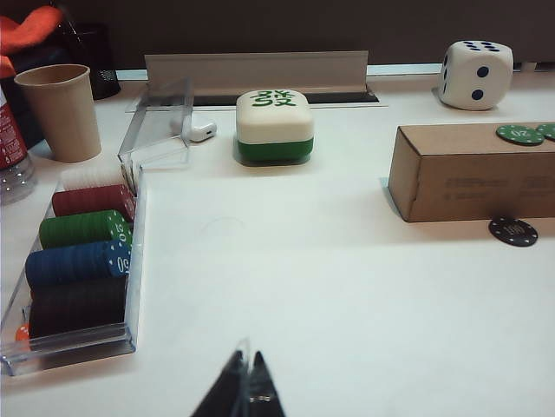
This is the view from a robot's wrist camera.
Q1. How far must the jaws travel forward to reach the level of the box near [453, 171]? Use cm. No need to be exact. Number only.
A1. 24

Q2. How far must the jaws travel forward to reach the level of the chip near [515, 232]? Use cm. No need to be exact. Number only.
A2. 23

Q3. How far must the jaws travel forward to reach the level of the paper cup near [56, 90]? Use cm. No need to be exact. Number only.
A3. 34

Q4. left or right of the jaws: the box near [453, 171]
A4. right

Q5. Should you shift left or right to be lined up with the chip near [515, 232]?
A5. right

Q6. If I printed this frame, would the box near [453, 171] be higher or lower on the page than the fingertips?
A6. higher

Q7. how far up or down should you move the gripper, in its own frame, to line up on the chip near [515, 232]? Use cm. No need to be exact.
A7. 10 down

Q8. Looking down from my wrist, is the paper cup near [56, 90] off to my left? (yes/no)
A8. yes

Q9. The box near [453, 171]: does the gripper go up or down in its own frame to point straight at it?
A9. down

